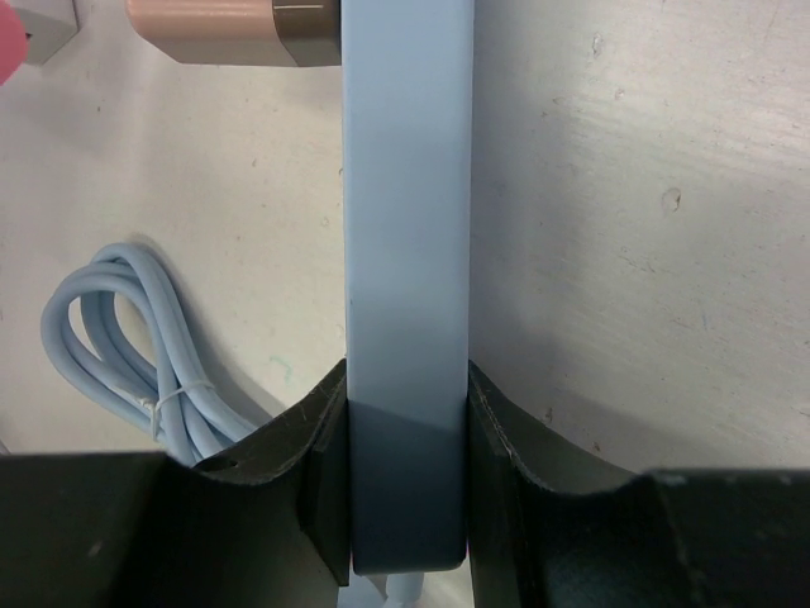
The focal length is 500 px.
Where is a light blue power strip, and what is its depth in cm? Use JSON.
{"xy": [406, 50], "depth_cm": 10.1}
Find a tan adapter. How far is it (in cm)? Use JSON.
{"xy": [223, 32], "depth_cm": 10.7}
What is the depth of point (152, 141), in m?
0.222
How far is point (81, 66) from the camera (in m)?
0.246
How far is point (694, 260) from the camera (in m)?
0.114
